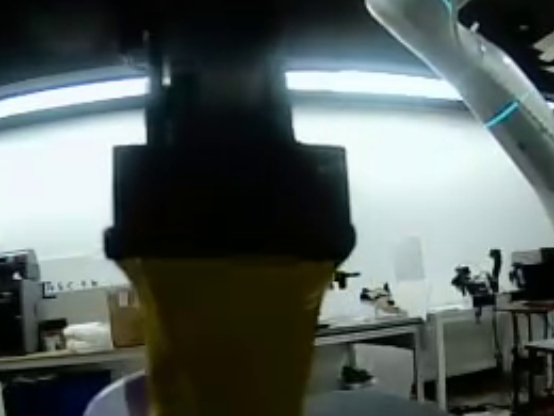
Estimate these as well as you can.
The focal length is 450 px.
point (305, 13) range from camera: 3.30 metres.
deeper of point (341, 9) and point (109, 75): Point (341, 9).
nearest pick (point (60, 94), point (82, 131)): Point (60, 94).
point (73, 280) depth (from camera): 2.87 metres.
